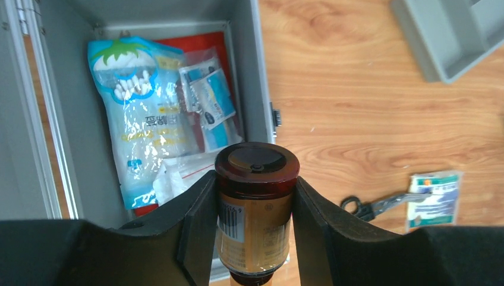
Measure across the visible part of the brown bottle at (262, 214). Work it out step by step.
Real size ≈ 3.5 cm
Opposite edges: (219, 214), (290, 214)
Apparent size = 290 − 219 = 71 px
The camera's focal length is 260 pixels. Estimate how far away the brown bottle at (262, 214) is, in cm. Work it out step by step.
Depth = focal length × real size / apparent size = 260 × 3.5 / 71 = 12.8 cm
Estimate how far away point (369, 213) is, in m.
0.368
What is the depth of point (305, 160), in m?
0.347
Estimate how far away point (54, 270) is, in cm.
3.3
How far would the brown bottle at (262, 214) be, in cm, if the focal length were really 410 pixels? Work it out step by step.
Depth = focal length × real size / apparent size = 410 × 3.5 / 71 = 20.2 cm
